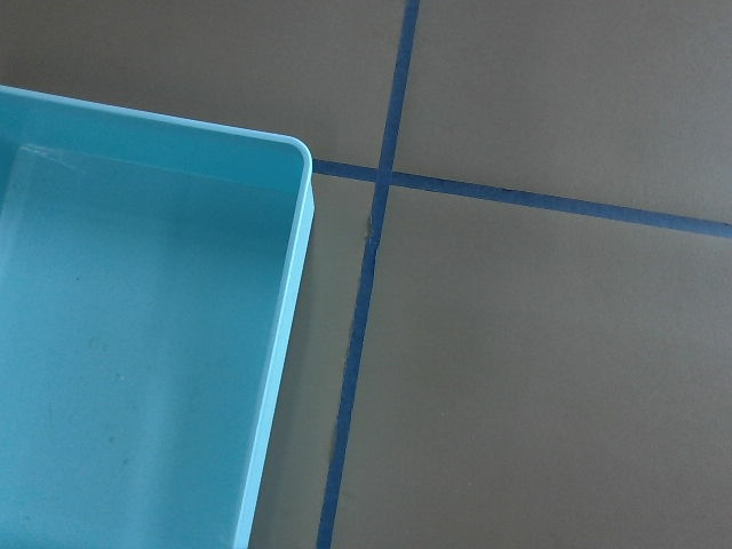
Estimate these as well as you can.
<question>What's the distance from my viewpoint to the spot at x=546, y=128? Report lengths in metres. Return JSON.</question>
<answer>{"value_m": 0.392}</answer>
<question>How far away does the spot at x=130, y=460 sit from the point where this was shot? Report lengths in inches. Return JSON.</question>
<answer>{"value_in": 14.7}</answer>
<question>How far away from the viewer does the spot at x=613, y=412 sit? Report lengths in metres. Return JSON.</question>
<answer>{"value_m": 0.377}</answer>
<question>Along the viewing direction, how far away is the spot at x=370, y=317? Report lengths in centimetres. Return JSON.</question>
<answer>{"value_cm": 38.3}</answer>
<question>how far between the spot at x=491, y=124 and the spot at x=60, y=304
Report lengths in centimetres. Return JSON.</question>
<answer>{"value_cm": 34.1}</answer>
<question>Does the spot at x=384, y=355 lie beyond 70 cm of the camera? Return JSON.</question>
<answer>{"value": false}</answer>
